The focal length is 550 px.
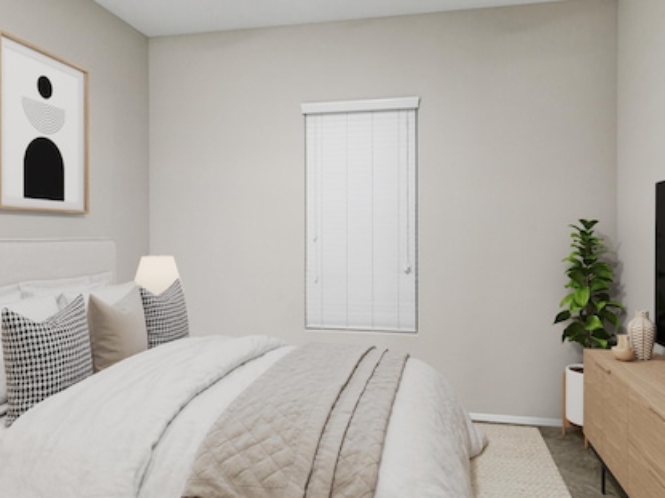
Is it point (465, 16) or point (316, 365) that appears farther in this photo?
point (465, 16)

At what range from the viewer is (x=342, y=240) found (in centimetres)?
409

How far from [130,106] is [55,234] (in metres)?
1.30

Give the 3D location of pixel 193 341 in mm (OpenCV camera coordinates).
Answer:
(-712, 474, 2848)

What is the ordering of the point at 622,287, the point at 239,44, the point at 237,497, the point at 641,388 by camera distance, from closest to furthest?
1. the point at 237,497
2. the point at 641,388
3. the point at 622,287
4. the point at 239,44

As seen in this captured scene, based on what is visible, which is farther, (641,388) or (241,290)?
(241,290)

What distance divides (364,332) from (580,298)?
1.50 metres

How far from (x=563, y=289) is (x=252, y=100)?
264 centimetres

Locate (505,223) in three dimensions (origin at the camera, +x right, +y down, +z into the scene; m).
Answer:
(1.20, -0.18, 3.81)

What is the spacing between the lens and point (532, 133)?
3.74 meters

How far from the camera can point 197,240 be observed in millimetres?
4346

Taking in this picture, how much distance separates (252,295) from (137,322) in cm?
165

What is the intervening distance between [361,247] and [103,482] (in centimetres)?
264

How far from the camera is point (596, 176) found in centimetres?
367

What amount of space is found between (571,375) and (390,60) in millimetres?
2443

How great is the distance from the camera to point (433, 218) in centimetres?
390

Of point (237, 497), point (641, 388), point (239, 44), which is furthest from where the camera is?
point (239, 44)

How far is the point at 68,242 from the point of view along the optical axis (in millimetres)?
3273

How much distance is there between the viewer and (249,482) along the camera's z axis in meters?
1.64

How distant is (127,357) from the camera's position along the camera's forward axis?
2515 millimetres

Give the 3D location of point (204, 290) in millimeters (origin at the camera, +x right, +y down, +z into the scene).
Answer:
(-1002, 324, 4347)

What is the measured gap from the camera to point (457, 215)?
3.87 metres

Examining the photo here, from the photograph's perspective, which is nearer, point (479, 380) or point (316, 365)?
point (316, 365)
